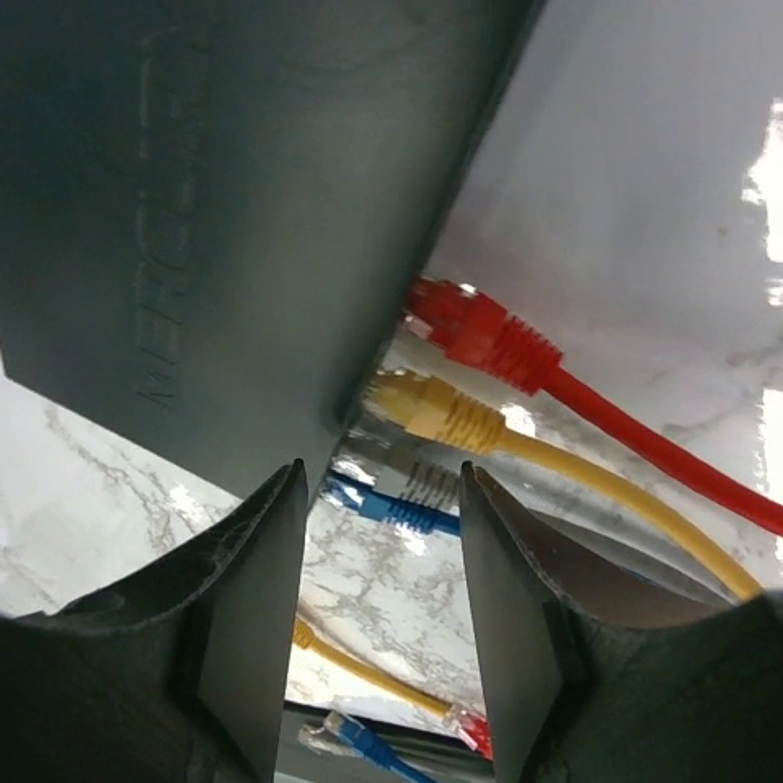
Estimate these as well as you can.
- is the yellow plug at (429,408) left of the jaws
- nope
- How far away along the pointing direction is the red plug at (473,327) from the gripper fingertips? (Unit: centimetres)
- 1.3 centimeters
- which way to nudge the arm for the red plug at (473,327), left or right
- right
- How far forward until the jaws are level with the yellow plug at (429,408)? (Unit: centimetres)
- 1.3 centimeters
